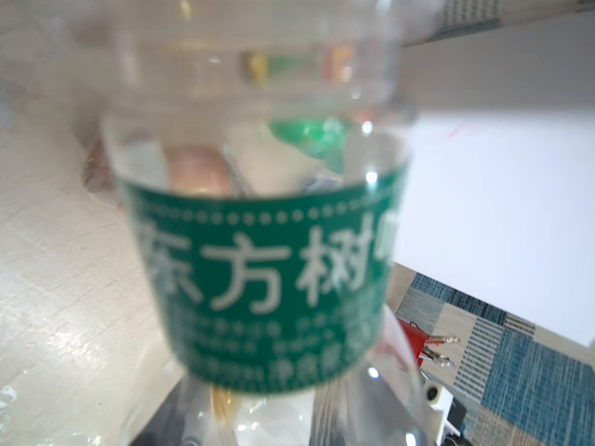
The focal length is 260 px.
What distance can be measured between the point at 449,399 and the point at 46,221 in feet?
1.595

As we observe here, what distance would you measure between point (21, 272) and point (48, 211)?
0.037m

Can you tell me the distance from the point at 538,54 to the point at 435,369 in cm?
74.1

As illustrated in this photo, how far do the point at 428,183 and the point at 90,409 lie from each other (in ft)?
1.245

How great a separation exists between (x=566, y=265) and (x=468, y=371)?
599 millimetres

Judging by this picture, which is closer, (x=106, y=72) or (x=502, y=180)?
(x=106, y=72)

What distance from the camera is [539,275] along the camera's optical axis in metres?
0.297

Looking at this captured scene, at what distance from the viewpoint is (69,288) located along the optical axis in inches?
6.40

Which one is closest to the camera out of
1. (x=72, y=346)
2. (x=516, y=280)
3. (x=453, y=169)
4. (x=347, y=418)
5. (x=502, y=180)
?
(x=347, y=418)

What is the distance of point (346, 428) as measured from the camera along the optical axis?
7.3 cm

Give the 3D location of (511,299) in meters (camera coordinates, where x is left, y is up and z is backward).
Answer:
(-0.269, -0.090, -0.346)

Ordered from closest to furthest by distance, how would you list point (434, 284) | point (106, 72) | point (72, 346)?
1. point (106, 72)
2. point (72, 346)
3. point (434, 284)

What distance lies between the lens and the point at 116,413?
8.34 inches

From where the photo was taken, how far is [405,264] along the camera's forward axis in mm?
445

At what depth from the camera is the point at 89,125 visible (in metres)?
0.147

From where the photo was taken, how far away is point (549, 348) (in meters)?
0.716

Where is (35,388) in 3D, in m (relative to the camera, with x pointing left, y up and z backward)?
(0.177, -0.105, -0.164)

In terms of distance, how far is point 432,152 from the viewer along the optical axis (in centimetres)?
27.7

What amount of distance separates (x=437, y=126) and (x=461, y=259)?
0.183m

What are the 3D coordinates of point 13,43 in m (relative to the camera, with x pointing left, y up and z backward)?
(0.144, 0.085, -0.116)

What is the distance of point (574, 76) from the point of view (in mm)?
220

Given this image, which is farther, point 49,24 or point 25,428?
point 25,428

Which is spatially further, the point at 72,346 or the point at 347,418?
the point at 72,346
